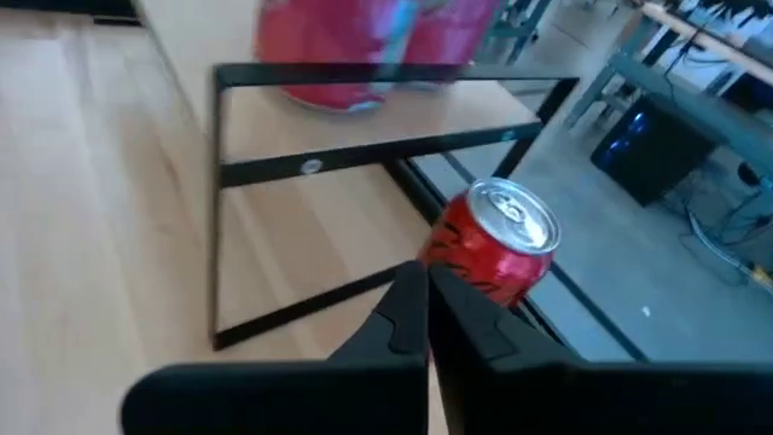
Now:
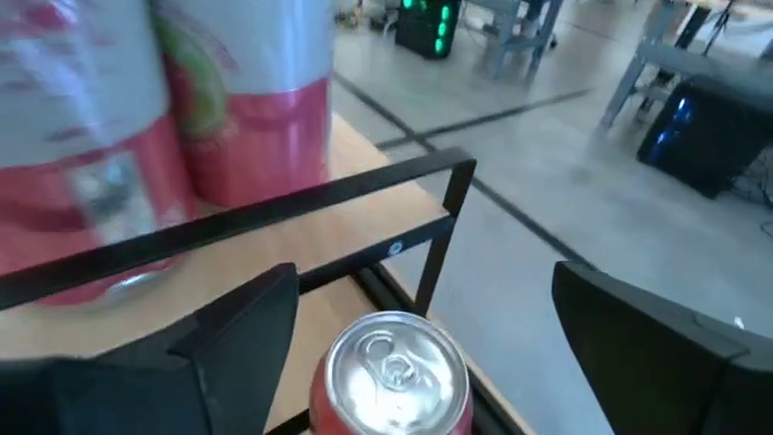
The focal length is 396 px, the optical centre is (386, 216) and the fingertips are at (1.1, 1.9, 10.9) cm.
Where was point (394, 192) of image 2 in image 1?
[502, 96]
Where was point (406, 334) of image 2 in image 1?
[515, 194]
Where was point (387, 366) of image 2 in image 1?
[508, 206]
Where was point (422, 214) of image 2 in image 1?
[523, 116]
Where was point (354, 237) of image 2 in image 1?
[480, 118]
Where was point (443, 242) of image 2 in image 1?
[524, 146]
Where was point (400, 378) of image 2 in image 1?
[517, 215]
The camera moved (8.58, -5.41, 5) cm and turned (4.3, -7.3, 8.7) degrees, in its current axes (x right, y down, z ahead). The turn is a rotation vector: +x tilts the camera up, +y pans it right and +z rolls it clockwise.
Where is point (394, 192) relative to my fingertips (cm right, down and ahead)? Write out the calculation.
In image 1: (502, 96)
Lens distortion: small
With the camera's turn undone = (502, 96) rotated by (-4.3, 7.3, -8.7) degrees = (538, 103)
Shift in x = 538 - 394 = 144 px
Pixels from centre = 538 - 386 = 152 px
Depth = (focal length * move right - pixels from centre * move ahead) / shift = (396 * 8.58 - 152 * 5) / 144 = (3397.68 - 760) / 144 = 2637.68 / 144 = 18.3 cm
Right of the camera = (x - centre x) * depth / focal length = (394 - 386) * 18.3 / 396 = 0.4 cm
Down from the camera = (y - centre y) * depth / focal length = (192 - 216) * 18.3 / 396 = -1.1 cm
Offset = (right, down, depth) - fingertips = (0.4, -1.1, 18.3) - (1.1, 1.9, 10.9) = (-0.7, -3.0, 7.4) cm
Between the fingers? no
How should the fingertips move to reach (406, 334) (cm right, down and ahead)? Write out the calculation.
In image 1: (515, 194)
Lens distortion: small
With the camera's turn undone = (515, 194) rotated by (-4.3, 7.3, -8.7) degrees = (570, 199)
Shift in x = 570 - 406 = 164 px
Pixels from centre = 570 - 386 = 184 px
Depth = (focal length * move right - pixels from centre * move ahead) / shift = (396 * 8.58 - 184 * 5) / 164 = (3397.68 - 920) / 164 = 2477.68 / 164 = 15.1 cm
Right of the camera = (x - centre x) * depth / focal length = (406 - 386) * 15.1 / 396 = 0.8 cm
Down from the camera = (y - centre y) * depth / focal length = (334 - 216) * 15.1 / 396 = 4.5 cm
Offset = (right, down, depth) - fingertips = (0.8, 4.5, 15.1) - (1.1, 1.9, 10.9) = (-0.3, 2.6, 4.2) cm
Between the fingers? no
